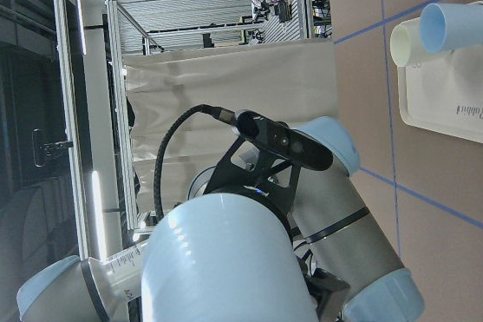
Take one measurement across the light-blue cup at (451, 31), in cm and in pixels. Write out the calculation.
Physical size ≈ 6.7 cm
Edges: (451, 3), (451, 49)
Size in the image = 49 − 3 = 46 px
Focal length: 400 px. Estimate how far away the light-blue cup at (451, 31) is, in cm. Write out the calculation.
Distance from the camera = focal length × physical size ÷ size in the image = 400 × 6.7 ÷ 46 = 58.3 cm
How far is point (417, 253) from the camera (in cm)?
90.2
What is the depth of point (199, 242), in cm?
22.9
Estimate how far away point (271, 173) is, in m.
0.35
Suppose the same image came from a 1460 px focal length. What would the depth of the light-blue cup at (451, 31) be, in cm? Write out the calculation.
Distance from the camera = focal length × physical size ÷ size in the image = 1460 × 6.7 ÷ 46 = 212.7 cm
